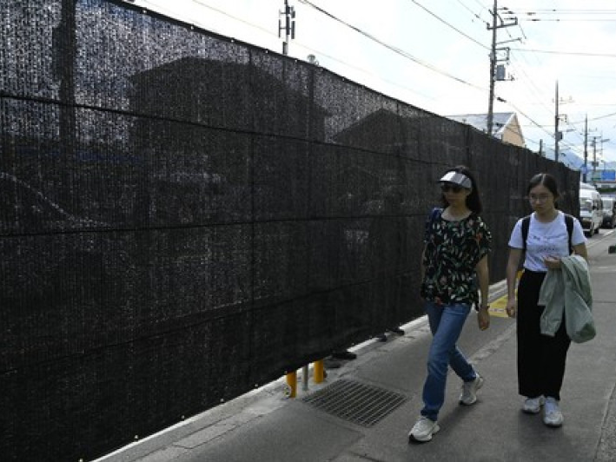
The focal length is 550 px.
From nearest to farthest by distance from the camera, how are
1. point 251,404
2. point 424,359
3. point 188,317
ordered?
point 188,317, point 251,404, point 424,359

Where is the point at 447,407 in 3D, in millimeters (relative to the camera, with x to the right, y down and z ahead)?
(1076, 1370, 4276)

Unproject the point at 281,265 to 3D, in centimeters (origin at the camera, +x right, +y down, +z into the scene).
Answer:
(-18, 23, 373)

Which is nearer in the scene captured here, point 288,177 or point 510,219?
point 288,177

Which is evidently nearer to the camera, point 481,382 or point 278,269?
point 278,269

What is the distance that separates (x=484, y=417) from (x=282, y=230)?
2063 mm

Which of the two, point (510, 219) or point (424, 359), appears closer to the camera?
point (424, 359)

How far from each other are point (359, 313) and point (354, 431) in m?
1.10

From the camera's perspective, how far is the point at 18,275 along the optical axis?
7.19 ft

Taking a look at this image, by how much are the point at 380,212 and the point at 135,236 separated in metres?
2.84

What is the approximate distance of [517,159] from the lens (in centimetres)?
974

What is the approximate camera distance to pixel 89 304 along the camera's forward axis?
2478 mm

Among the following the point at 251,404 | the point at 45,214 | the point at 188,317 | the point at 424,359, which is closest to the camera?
the point at 45,214

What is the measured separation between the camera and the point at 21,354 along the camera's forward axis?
87.5 inches

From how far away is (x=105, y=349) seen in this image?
2.57 meters

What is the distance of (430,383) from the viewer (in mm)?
3666

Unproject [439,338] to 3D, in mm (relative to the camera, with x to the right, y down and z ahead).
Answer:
(869, 711, 3658)

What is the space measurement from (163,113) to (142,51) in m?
0.31

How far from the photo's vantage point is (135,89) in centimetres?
265

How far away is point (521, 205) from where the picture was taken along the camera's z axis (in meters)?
10.3

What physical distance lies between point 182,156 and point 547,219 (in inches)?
107

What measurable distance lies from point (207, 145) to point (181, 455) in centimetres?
196

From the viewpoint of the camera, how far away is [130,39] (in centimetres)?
262
